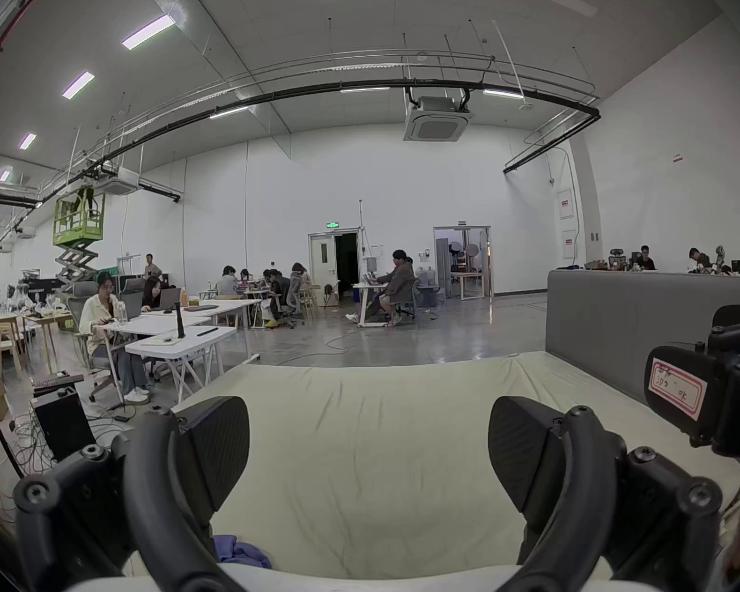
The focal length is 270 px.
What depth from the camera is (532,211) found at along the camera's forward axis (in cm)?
675.0

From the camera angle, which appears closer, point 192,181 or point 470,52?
point 470,52

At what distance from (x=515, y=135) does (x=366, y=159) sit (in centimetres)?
477.0

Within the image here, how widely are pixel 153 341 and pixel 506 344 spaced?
3580 mm

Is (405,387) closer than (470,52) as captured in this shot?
Yes

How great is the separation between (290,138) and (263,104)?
197.6 cm

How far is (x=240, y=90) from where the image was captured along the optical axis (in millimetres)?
3708

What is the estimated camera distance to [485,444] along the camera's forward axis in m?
0.738

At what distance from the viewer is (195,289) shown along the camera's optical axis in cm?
745.9

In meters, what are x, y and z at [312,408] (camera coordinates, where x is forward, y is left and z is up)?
(1.072, 0.245, -0.485)

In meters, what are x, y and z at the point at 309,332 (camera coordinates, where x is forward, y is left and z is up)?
(4.465, 1.024, -0.636)

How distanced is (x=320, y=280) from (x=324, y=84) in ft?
16.814

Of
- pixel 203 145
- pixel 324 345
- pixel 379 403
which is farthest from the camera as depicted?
pixel 203 145

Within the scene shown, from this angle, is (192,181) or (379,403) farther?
(192,181)

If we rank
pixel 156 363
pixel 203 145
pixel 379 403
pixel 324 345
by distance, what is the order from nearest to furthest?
pixel 379 403 < pixel 156 363 < pixel 324 345 < pixel 203 145

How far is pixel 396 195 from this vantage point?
272.53 inches

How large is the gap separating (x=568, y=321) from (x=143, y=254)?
11.387 meters

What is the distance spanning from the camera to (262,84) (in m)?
4.202

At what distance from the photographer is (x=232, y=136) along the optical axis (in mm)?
6337

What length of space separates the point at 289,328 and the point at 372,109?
19.058 feet

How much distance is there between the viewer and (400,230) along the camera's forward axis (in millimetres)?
7028

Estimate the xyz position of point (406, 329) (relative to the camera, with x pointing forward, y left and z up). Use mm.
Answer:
(4449, -617, -567)

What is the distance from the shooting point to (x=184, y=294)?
251.4 centimetres
